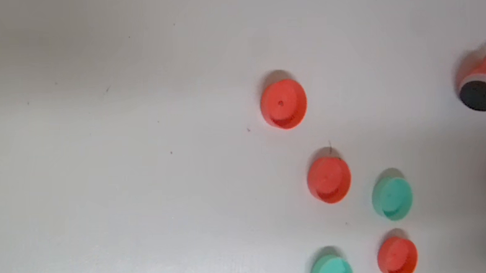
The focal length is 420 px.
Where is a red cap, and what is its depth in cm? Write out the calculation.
Position in the image: (284, 100)
Opposite edges: (261, 104), (306, 104)
Size in pixels = 306 − 261 = 45 px
Real size ≈ 2.7 cm
Depth = focal length × real size ÷ size in pixels = 420 × 2.7 ÷ 45 = 25.2 cm
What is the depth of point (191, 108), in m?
0.22
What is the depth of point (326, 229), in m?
0.26
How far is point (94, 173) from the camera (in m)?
0.21
